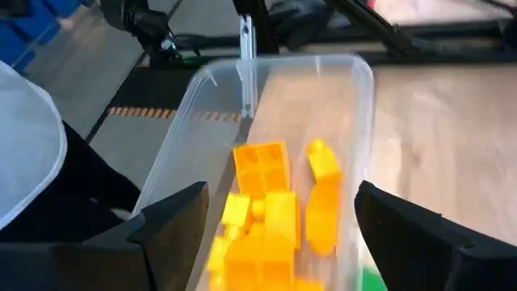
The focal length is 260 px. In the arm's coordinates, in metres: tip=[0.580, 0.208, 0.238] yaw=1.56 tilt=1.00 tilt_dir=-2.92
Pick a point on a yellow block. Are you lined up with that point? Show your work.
Yellow block: at (262, 168)
Going straight down, the gripper lands at: (338, 275)
Offset right in the image ≈ -0.070 m
Offset up in the image ≈ 0.118 m
Image right, in the arm's axes = (cos(yaw), sin(yaw)) = (cos(1.56), sin(1.56)) = (0.011, 1.000)
Image up, in the arm's axes = (-sin(yaw), cos(yaw)) = (-1.000, 0.011)
Move = offset right · image right + offset up · image up = -0.070 · (0.011, 1.000) + 0.118 · (-1.000, 0.011) = (-0.119, -0.069) m
Target = tip + move = (0.580, 0.208) + (-0.119, -0.069) = (0.461, 0.139) m
Distance to move = √((-0.119)² + (-0.069)²) = 0.138 m
Lined up (within 0.02 m)? 0.138 ≥ 0.02, so no
